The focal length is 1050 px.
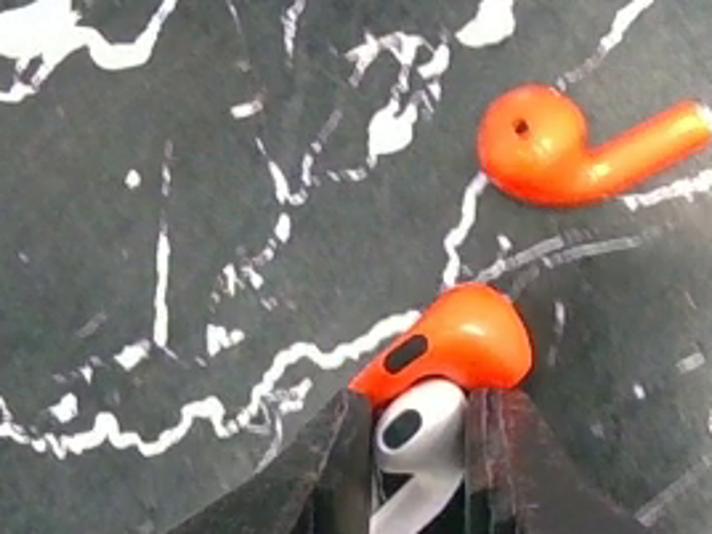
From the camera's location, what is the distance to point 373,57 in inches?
6.35

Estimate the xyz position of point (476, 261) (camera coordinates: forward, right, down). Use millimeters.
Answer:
(155, 18, -1)

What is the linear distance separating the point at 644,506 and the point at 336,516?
0.205 ft

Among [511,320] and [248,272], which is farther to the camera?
[248,272]

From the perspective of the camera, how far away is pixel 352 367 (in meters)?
0.160

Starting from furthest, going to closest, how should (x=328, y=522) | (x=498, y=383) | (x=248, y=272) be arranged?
(x=248, y=272), (x=498, y=383), (x=328, y=522)

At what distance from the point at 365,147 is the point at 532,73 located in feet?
0.091

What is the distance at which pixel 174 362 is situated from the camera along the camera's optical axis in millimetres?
170

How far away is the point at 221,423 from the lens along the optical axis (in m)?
0.167

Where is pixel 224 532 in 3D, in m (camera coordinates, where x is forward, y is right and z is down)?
(0.091, -0.011, 0.023)

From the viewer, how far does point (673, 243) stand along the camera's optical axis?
0.481ft

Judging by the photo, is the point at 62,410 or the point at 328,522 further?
the point at 62,410

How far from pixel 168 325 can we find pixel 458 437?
52 millimetres

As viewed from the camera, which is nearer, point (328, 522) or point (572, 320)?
point (328, 522)

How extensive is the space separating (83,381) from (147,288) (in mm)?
19

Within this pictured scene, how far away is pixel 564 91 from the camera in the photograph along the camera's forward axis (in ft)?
0.499

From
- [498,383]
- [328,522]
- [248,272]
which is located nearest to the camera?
[328,522]

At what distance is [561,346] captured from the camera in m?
0.151

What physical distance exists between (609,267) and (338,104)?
4.8 cm

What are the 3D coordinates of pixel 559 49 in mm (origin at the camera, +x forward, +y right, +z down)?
(153, 30, -32)

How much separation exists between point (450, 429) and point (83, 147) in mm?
77

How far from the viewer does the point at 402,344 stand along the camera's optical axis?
5.77 inches

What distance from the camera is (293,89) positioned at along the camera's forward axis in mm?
165
